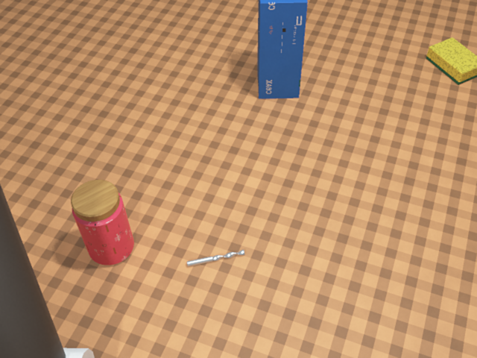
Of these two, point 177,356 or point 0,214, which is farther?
point 177,356

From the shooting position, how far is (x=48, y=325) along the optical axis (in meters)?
0.529

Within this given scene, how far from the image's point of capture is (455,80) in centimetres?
107.8

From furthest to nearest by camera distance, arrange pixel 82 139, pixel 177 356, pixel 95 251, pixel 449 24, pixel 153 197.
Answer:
1. pixel 449 24
2. pixel 82 139
3. pixel 153 197
4. pixel 95 251
5. pixel 177 356

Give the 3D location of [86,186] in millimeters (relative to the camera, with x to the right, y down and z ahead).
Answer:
(-207, 11, 771)

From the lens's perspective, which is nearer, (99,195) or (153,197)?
(99,195)

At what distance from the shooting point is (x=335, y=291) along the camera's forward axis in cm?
80.3

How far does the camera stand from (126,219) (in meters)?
0.799

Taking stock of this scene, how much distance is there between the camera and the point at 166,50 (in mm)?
1158

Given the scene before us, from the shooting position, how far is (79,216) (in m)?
0.750

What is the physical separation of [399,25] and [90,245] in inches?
31.35

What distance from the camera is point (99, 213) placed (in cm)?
74.3

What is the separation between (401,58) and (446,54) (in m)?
0.086

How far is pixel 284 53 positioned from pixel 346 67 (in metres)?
0.190

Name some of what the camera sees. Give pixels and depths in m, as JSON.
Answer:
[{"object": "box", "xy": [280, 48], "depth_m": 0.970}]

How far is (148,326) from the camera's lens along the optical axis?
77.4 centimetres

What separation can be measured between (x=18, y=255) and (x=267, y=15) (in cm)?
60.8

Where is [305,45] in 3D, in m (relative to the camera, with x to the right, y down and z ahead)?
(0.138, -0.274, 1.162)
